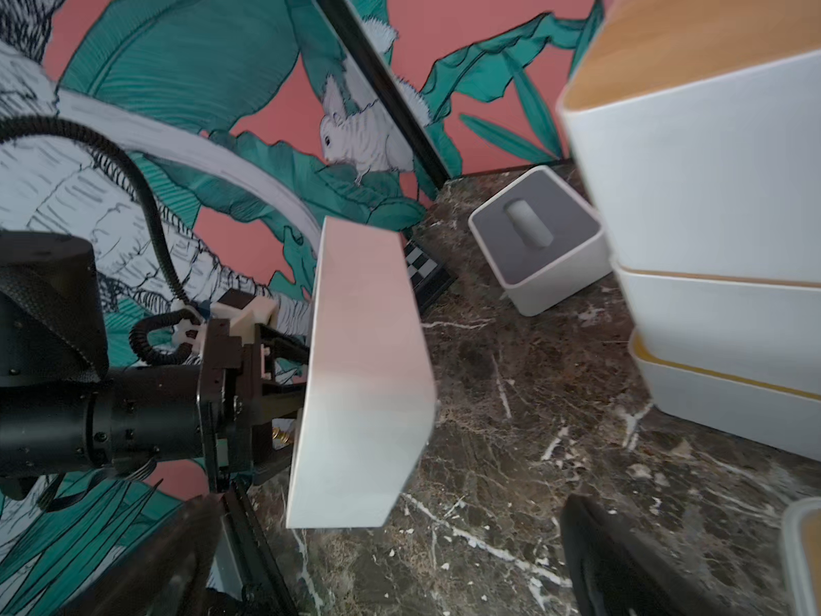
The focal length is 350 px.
fingertip advance needed to reach the grey-lidded box at (x=536, y=227): 36.9 cm.
end effector aim correction toward the white box at (x=782, y=334): Right 18.8 cm / up 0.8 cm.
sideways move to the grey-lidded box at (x=536, y=227): Right 18.4 cm.
